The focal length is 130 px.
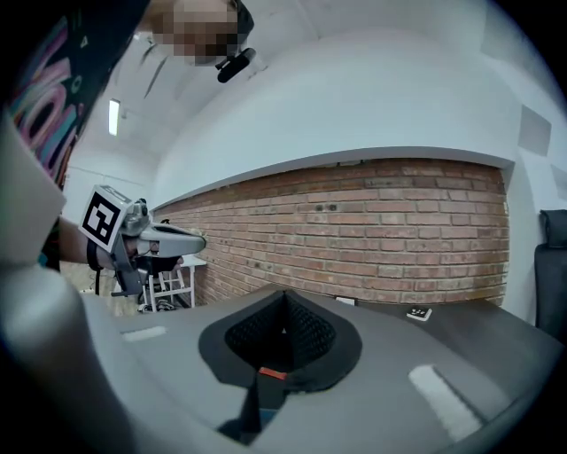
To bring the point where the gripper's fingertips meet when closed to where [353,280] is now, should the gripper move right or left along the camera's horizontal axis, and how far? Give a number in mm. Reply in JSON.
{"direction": "right", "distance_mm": 322}

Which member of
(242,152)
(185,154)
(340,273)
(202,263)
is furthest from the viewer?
(185,154)

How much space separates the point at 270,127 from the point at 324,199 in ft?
1.86

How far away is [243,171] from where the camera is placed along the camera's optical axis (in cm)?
79.8

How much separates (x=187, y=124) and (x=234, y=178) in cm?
233.9

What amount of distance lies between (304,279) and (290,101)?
1080 millimetres

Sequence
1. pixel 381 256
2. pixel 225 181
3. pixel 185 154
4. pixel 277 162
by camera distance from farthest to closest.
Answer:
pixel 185 154
pixel 225 181
pixel 277 162
pixel 381 256

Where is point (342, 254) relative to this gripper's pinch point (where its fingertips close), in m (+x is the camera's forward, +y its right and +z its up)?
(0.490, 0.277, -0.099)

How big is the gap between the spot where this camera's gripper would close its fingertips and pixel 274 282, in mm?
716

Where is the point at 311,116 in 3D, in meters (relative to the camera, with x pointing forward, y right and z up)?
(0.600, 0.140, 0.568)

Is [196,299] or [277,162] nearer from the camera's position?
[277,162]

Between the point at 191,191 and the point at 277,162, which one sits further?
the point at 191,191

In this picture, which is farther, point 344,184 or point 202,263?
point 202,263

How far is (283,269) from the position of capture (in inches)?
28.98

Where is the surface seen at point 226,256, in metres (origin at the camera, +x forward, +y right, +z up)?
(0.982, -0.461, -0.266)

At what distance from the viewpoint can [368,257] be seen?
0.54 meters

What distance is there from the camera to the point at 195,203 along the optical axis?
135.0cm

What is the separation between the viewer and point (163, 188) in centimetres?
188.4

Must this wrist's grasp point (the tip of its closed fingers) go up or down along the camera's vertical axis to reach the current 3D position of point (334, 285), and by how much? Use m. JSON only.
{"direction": "down", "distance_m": 0.249}

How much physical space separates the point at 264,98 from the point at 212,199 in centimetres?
97.9

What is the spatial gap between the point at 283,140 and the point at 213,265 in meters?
1.10

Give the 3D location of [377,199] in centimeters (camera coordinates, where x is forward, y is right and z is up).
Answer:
(54.4, 42.8, 10.5)

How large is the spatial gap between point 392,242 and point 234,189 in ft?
3.57

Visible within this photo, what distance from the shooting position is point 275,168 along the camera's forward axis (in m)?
0.74

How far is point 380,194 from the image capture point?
21.21 inches

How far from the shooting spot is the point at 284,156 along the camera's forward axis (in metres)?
0.65

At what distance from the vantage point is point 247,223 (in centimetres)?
90.6
